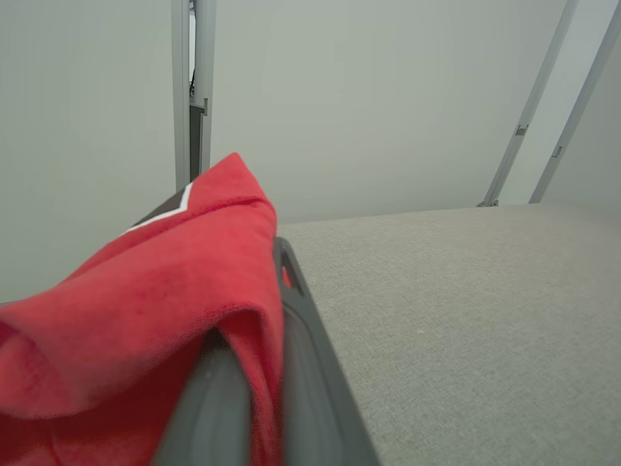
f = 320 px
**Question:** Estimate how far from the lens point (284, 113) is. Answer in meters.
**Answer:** 0.697m.

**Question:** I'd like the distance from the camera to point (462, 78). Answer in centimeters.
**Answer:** 89.7cm.

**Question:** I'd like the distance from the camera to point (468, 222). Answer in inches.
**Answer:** 20.6in.

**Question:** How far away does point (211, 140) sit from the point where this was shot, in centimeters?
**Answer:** 64.4cm.

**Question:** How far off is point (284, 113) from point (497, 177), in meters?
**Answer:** 0.878m.

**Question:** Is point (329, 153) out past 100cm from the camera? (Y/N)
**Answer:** N.

